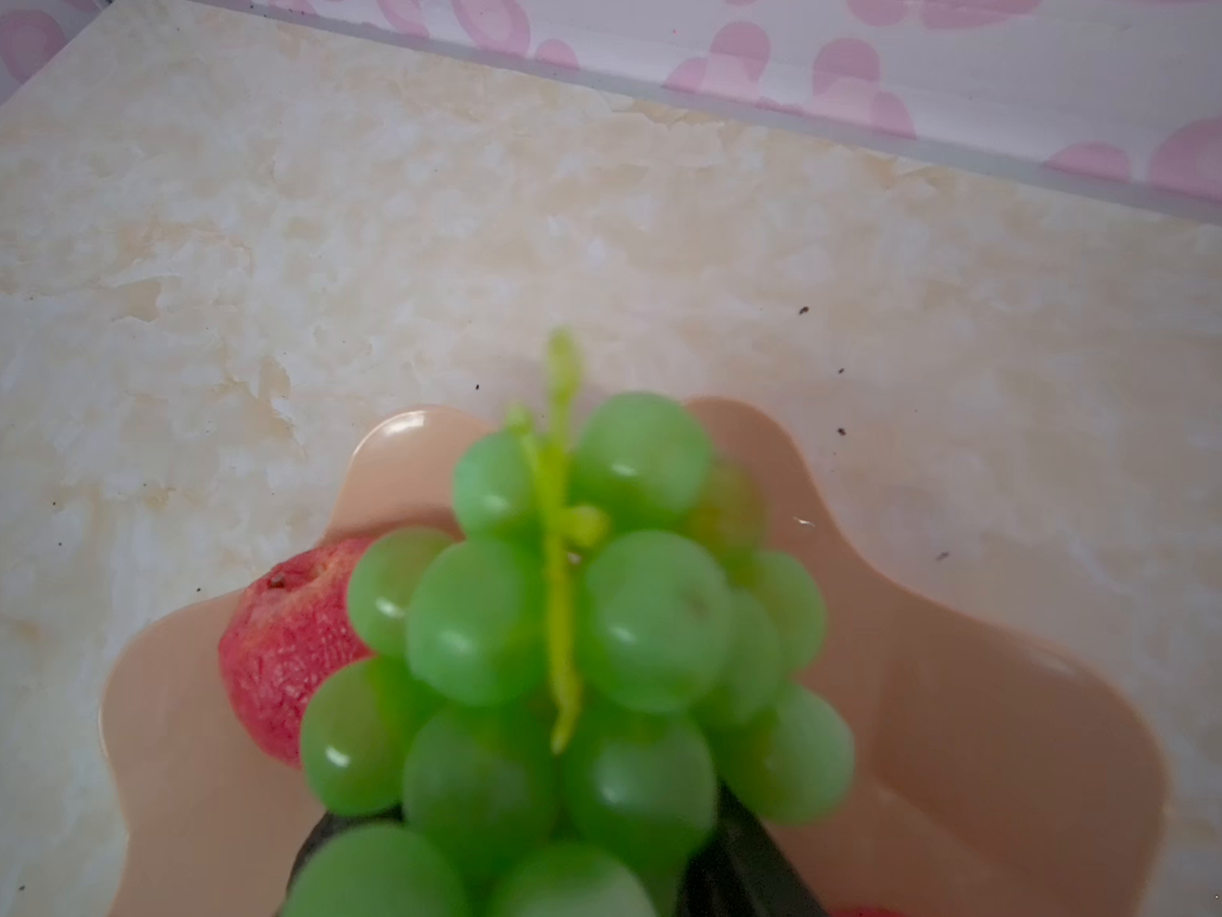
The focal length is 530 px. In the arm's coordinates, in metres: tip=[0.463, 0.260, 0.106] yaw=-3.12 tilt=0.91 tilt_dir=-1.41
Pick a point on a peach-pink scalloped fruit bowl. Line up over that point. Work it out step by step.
Peach-pink scalloped fruit bowl: pixel (995, 827)
Going straight down, the gripper lands at: (587, 759)
Error right in the picture: about 0.096 m
Error up in the picture: about -0.012 m
Picture right, in the arm's axes = (cos(yaw), sin(yaw)) = (cos(-3.12), sin(-3.12)) = (-1.000, -0.022)
Picture up, in the arm's axes = (-sin(yaw), cos(yaw)) = (0.022, -1.000)
Move = error right * picture right + error up * picture up = 0.096 * (-1.000, -0.022) + (-0.012) * (0.022, -1.000) = (-0.096, 0.010) m
Target = tip + move = (0.463, 0.260) + (-0.096, 0.010) = (0.367, 0.270) m
Distance to move = sqrt((-0.096)^2 + 0.010^2) = 0.097 m
Lined up to begin with (within 0.02 m)? 0.097 >= 0.02, so no
